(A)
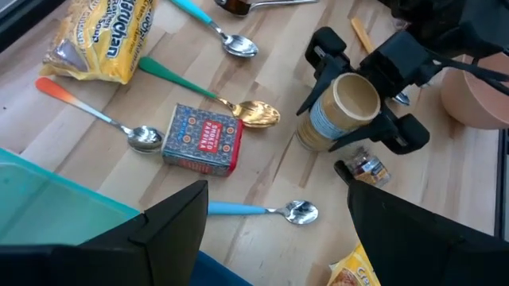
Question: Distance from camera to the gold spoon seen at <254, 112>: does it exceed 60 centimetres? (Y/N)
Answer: N

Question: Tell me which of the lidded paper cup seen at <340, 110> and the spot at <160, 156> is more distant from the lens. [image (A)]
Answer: The spot at <160, 156>

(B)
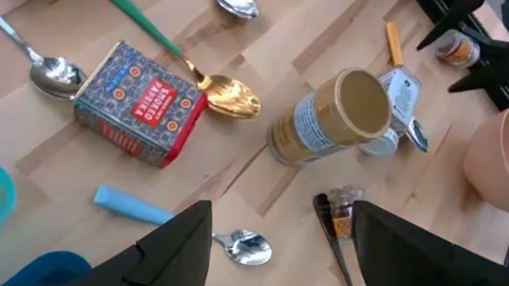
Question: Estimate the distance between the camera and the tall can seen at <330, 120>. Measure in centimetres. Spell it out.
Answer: Twenty-six centimetres

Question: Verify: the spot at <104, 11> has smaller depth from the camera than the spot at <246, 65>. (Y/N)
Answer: Y

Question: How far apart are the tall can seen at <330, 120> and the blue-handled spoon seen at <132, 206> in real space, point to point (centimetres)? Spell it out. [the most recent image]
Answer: Seventeen centimetres

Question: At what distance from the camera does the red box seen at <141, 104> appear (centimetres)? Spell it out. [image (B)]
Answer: Twenty-six centimetres

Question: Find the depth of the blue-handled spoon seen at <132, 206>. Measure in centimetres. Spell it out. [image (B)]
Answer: Twenty-six centimetres

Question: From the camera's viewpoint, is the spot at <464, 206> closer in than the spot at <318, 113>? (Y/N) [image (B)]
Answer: N

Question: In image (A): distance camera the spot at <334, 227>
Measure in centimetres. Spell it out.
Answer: Thirty-four centimetres

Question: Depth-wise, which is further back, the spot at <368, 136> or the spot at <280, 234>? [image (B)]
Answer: The spot at <280, 234>

